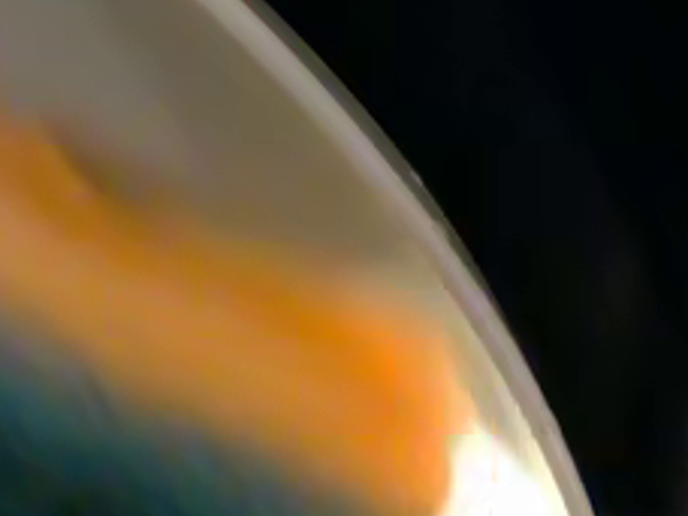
The spot at pixel 496,396 lies at roughly 93 millimetres from the camera.
The spot at pixel 460,372 lies at roughly 93 millimetres from the camera.
The spot at pixel 140,40 lies at roughly 90 millimetres from the camera.
The spot at pixel 37,98 lies at roughly 94 millimetres from the camera.
The spot at pixel 10,19 lies at roughly 92 millimetres from the camera.
The spot at pixel 176,140 lies at roughly 92 millimetres from the camera.
